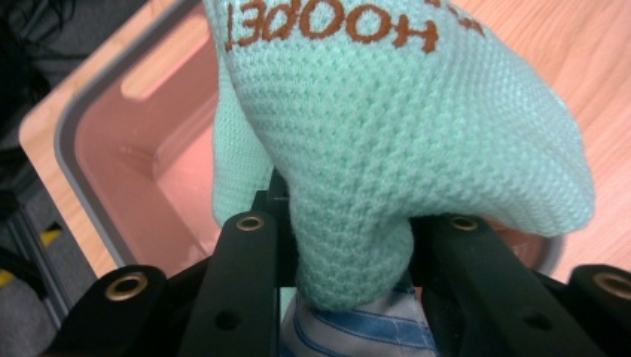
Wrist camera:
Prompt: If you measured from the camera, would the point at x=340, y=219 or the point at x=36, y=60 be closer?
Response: The point at x=340, y=219

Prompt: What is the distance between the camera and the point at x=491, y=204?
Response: 7.4 cm

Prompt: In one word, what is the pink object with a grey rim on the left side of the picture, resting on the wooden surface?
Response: Bin

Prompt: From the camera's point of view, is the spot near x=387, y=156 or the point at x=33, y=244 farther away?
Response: The point at x=33, y=244

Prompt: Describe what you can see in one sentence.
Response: A black gripper holds a mint-green textured cloth with brown lettering above a pink bin with a grey rim on a wooden surface, with some blue and grey striped fabric at the bottom.

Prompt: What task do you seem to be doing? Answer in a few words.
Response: Picking up a cloth item

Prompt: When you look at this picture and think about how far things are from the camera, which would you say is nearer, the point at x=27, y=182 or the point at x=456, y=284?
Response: The point at x=456, y=284

